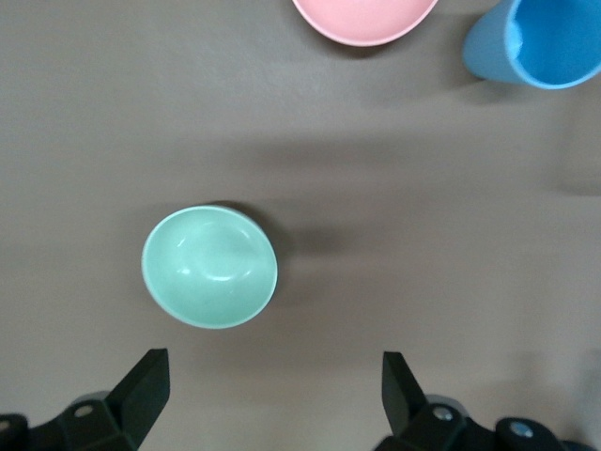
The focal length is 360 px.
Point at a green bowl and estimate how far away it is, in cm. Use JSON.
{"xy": [209, 263], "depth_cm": 41.3}
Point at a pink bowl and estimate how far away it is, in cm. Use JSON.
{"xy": [353, 23], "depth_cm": 32.4}
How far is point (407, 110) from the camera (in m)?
0.365
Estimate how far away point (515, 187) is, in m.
0.391
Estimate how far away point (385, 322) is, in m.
0.445
